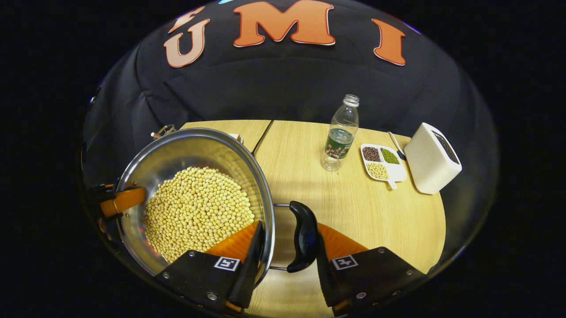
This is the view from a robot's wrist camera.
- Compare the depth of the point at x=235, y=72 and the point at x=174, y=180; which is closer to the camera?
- From the camera's viewpoint, the closer of the point at x=235, y=72 and the point at x=174, y=180 is the point at x=174, y=180.
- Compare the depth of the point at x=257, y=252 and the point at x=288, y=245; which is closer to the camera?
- From the camera's viewpoint, the closer of the point at x=257, y=252 and the point at x=288, y=245 is the point at x=257, y=252.
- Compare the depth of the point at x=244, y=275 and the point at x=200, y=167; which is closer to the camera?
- From the camera's viewpoint, the closer of the point at x=244, y=275 and the point at x=200, y=167 is the point at x=244, y=275.
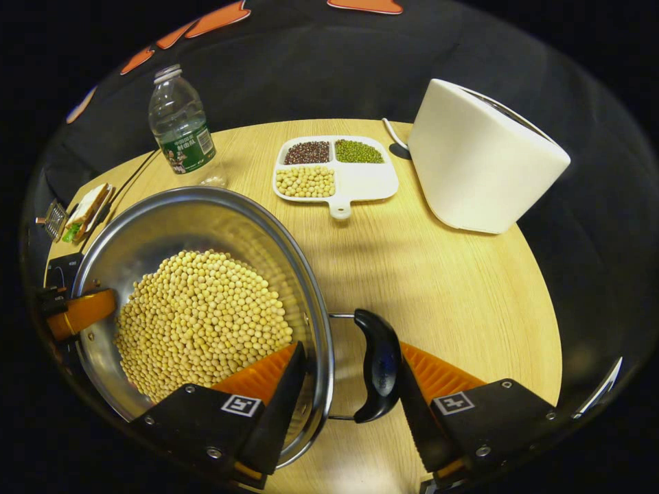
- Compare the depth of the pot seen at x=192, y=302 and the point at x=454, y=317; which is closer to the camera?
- From the camera's viewpoint, the closer of the pot seen at x=192, y=302 and the point at x=454, y=317 is the pot seen at x=192, y=302.
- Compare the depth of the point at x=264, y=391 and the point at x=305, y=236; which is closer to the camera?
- From the camera's viewpoint, the closer of the point at x=264, y=391 and the point at x=305, y=236 is the point at x=264, y=391.
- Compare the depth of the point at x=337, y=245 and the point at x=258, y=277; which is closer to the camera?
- From the camera's viewpoint, the closer of the point at x=337, y=245 and the point at x=258, y=277 is the point at x=258, y=277.
